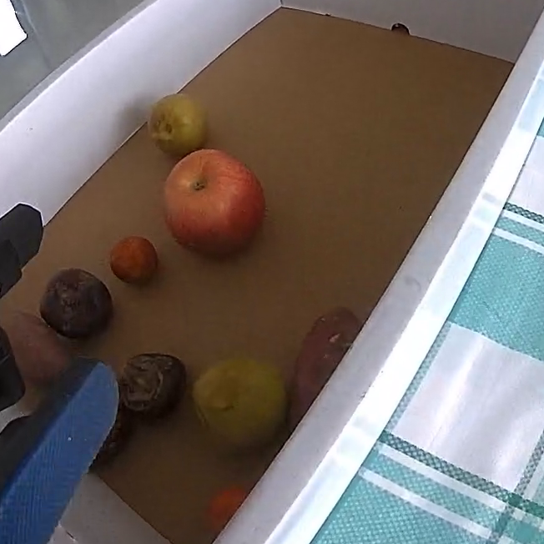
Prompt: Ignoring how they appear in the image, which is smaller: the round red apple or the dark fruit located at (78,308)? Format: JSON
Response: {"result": "dark fruit"}

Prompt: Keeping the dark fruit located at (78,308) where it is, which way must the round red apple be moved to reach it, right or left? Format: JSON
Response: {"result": "left"}

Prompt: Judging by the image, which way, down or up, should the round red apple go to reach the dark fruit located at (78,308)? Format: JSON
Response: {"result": "down"}

